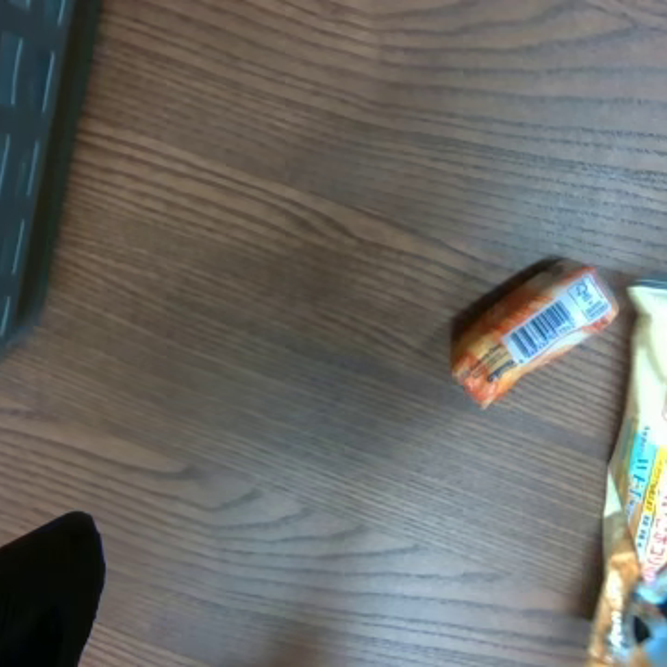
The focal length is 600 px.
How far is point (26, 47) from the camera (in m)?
0.230
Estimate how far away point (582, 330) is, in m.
0.251
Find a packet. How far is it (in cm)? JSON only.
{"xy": [558, 308], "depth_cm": 24.9}
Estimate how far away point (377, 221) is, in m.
0.301
